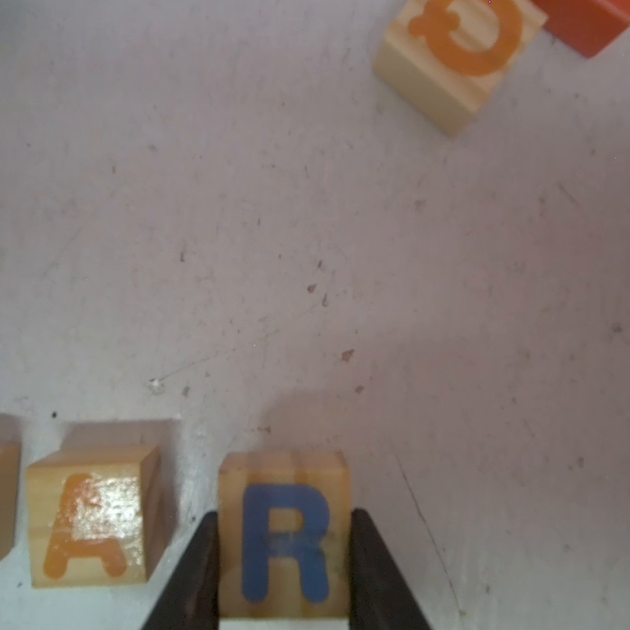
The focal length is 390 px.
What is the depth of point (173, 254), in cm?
11.4
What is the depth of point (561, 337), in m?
0.112
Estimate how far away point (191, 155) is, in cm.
11.4
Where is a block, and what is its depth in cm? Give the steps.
Position in the image: (283, 515)
Opposite edges: (219, 534), (349, 534)
Span in pixels = 349 - 219 = 130 px
Actual span ≈ 2.9 cm
Depth = focal length · actual span / span in pixels = 390 · 2.9 / 130 = 8.7 cm
